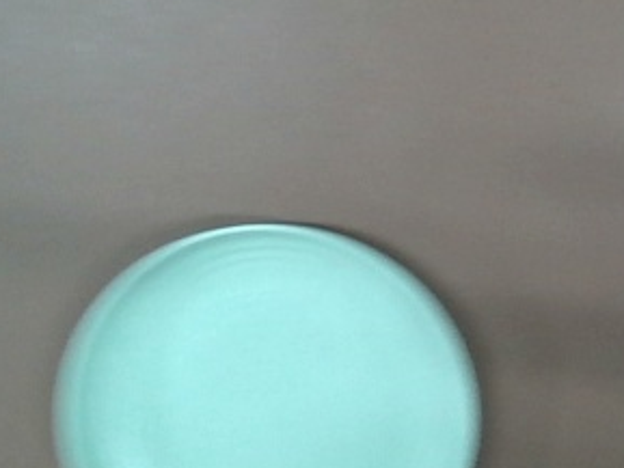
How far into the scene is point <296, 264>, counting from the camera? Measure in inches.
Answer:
16.8 in.
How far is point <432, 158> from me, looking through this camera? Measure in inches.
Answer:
16.4 in.
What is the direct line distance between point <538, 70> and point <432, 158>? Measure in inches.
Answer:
2.7 in.
